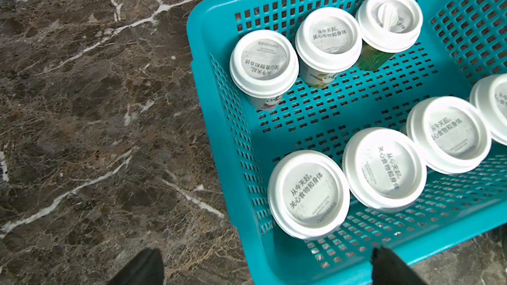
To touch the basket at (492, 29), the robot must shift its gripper 26.1 centimetres to the right, 3.9 centimetres up and 24.0 centimetres forward.
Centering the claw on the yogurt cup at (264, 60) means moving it 0.3 centimetres to the left and 1.6 centimetres up.
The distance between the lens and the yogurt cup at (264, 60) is 26.7 centimetres.
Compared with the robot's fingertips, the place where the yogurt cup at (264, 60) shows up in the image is higher.
